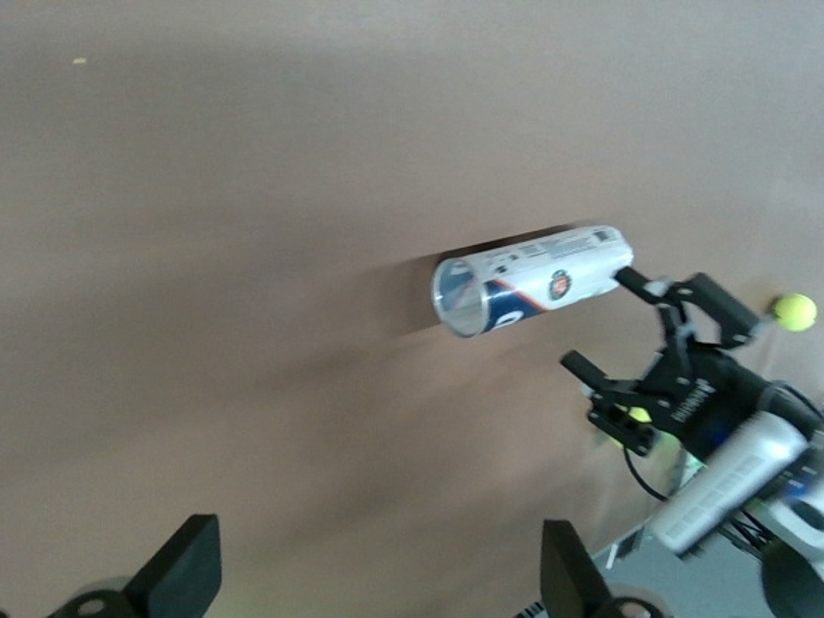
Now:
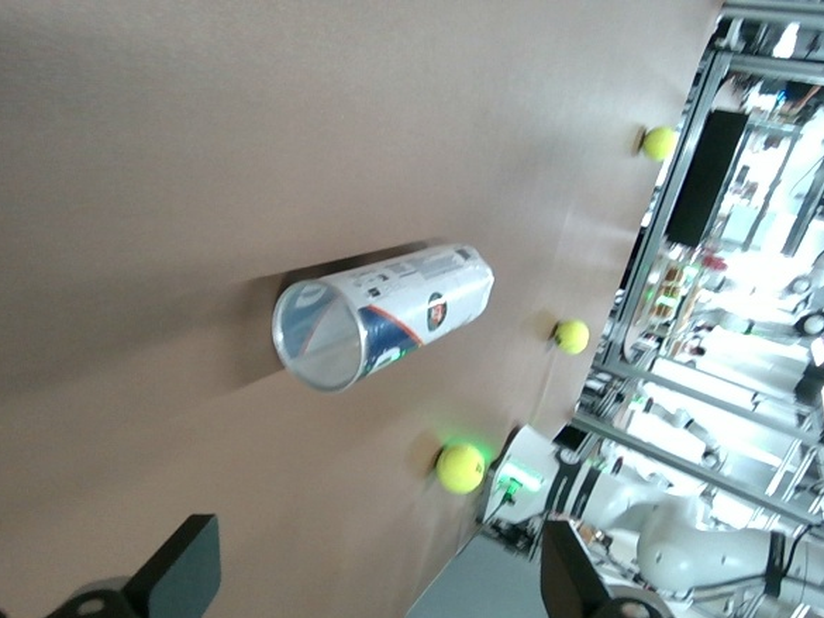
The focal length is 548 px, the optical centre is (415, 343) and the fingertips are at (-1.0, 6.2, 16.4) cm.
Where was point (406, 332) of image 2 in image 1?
[525, 301]
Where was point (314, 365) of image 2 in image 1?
[459, 318]
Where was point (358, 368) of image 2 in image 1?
[482, 324]
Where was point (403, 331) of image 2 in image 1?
[522, 299]
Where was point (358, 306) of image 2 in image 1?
[484, 280]
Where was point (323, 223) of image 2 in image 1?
[470, 216]
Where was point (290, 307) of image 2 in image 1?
[446, 276]
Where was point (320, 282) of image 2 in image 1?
[462, 259]
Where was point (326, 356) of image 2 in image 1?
[467, 313]
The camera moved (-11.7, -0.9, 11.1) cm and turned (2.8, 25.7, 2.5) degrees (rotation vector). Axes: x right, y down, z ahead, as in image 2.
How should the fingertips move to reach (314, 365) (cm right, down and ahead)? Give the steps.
Same point in image 1: (459, 318)
Lens distortion: small
With the camera's turn undone = (459, 318) rotated by (-2.8, -25.7, -2.5) degrees = (203, 348)
Parallax in x = 203 - 314 = -111 px
Pixels from centre = 203 - 415 = -212 px
Depth = (focal length * move right - pixels from centre * move ahead) / parallax = (548 * (-11.7) - (-212) * 11.1) / (-111) = (-6411.6 - (-2353.2)) / (-111) = -4058.4 / (-111) = 36.6 cm
Right of the camera = (x - centre x) * depth / focal length = (314 - 415) * 36.6 / 548 = -6.7 cm
Down from the camera = (y - centre y) * depth / focal length = (365 - 343) * 36.6 / 548 = 1.5 cm
From the fingertips = (right, down, depth) - fingertips = (-6.7, 1.5, 36.6) - (-1.0, 6.2, 16.4) = (-5.7, -4.7, 20.2) cm
Would the fingertips close on that exact spot? no
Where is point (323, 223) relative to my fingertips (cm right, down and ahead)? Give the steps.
Same point in image 1: (470, 216)
Lens distortion: small
With the camera's turn undone = (470, 216) rotated by (-2.8, -25.7, -2.5) degrees = (211, 241)
Parallax in x = 211 - 323 = -112 px
Pixels from centre = 211 - 415 = -204 px
Depth = (focal length * move right - pixels from centre * move ahead) / parallax = (548 * (-11.7) - (-204) * 11.1) / (-112) = (-6411.6 - (-2264.4)) / (-112) = -4147.2 / (-112) = 37.0 cm
Right of the camera = (x - centre x) * depth / focal length = (323 - 415) * 37.0 / 548 = -6.2 cm
Down from the camera = (y - centre y) * depth / focal length = (223 - 343) * 37.0 / 548 = -8.1 cm
From the fingertips = (right, down, depth) - fingertips = (-6.2, -8.1, 37.0) - (-1.0, 6.2, 16.4) = (-5.2, -14.3, 20.6) cm
Would the fingertips close on that exact spot? no
